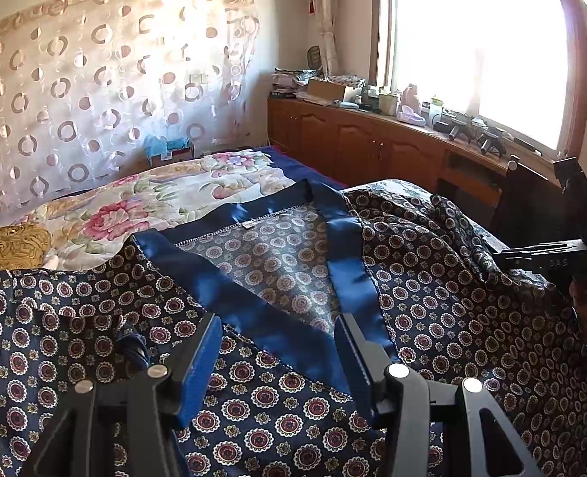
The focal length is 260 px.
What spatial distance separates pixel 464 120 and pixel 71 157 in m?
2.37

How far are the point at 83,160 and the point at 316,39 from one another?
1.98m

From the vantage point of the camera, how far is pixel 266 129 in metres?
2.09

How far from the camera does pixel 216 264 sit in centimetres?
22.8

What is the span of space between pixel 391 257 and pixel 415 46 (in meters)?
1.84

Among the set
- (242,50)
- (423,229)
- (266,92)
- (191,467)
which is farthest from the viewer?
(266,92)

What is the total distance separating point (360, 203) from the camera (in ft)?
1.02

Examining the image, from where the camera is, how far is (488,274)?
20.8 cm

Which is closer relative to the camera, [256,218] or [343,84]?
[256,218]

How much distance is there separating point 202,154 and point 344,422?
1985 mm

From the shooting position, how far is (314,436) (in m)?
0.12

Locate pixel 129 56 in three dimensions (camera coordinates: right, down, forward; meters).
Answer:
(-1.021, -1.194, 1.145)

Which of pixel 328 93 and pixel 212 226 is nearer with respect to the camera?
pixel 212 226

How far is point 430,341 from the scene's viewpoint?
0.17m

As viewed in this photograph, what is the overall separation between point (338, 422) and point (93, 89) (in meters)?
1.93

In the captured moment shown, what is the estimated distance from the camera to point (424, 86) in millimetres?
1379

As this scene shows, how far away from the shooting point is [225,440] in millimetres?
111

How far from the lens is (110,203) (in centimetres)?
85.5

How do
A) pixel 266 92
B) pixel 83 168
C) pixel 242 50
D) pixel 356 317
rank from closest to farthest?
pixel 356 317, pixel 83 168, pixel 242 50, pixel 266 92

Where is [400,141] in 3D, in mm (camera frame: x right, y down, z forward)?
(558, -505, 1222)

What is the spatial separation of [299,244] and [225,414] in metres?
0.16

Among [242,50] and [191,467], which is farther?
[242,50]

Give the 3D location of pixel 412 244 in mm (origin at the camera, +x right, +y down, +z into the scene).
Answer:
(120, 5, 247)
